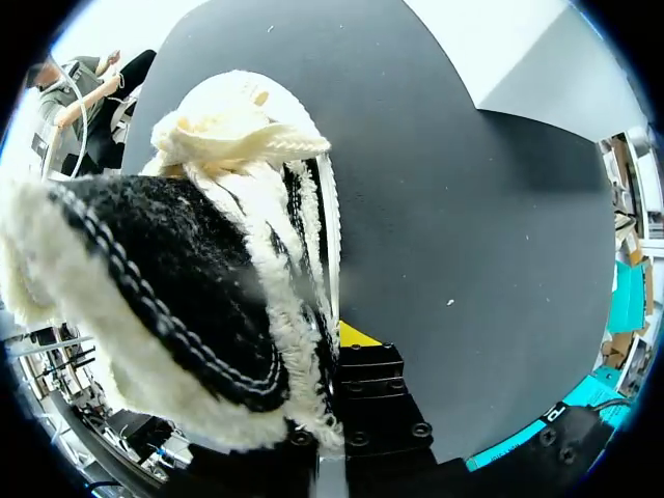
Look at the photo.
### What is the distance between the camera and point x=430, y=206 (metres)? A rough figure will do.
0.13

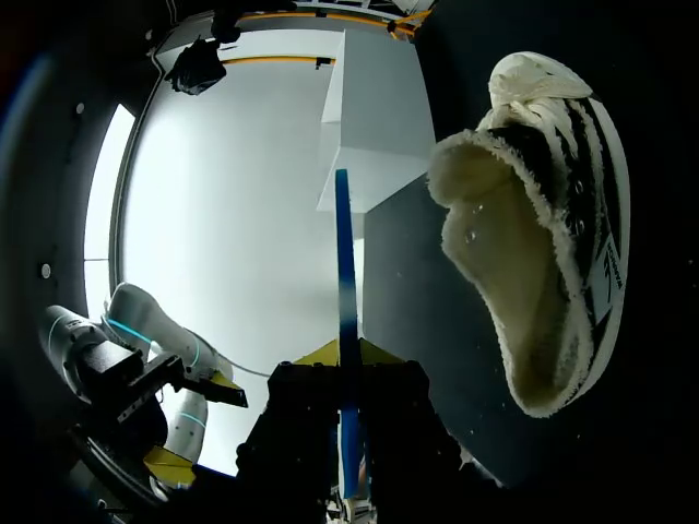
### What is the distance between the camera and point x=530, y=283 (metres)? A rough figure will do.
0.11

